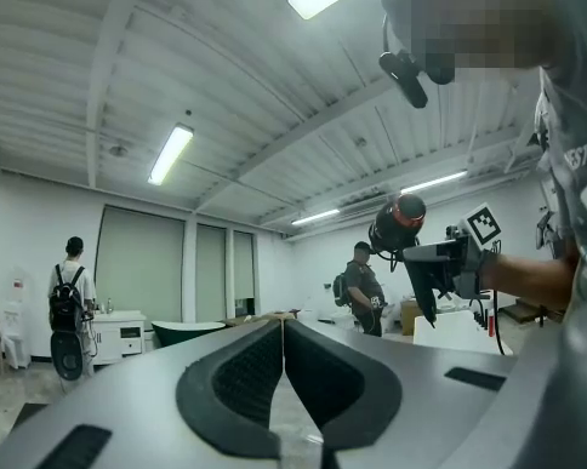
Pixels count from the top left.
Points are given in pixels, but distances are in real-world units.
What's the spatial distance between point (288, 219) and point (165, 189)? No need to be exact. approx 3.1 m
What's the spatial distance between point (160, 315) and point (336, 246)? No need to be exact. approx 4.4 m
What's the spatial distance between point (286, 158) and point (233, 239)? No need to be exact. approx 2.7 m
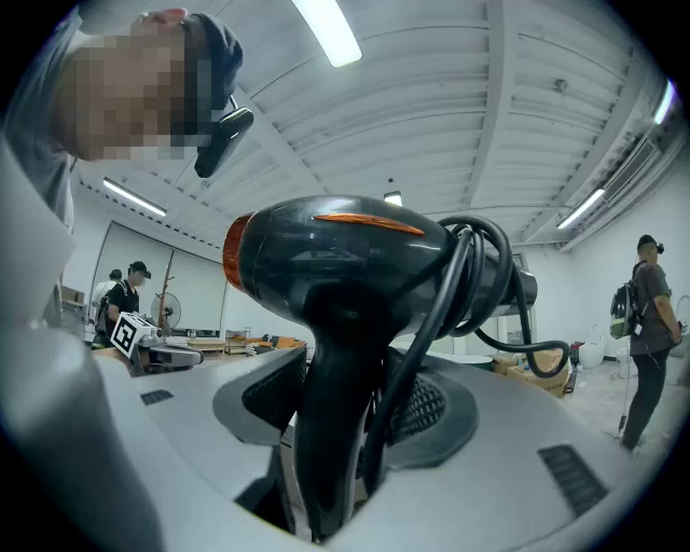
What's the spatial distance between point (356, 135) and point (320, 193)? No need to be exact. approx 0.9 m
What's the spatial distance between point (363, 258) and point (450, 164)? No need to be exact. approx 2.2 m
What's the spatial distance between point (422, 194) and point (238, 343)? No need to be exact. approx 5.9 m
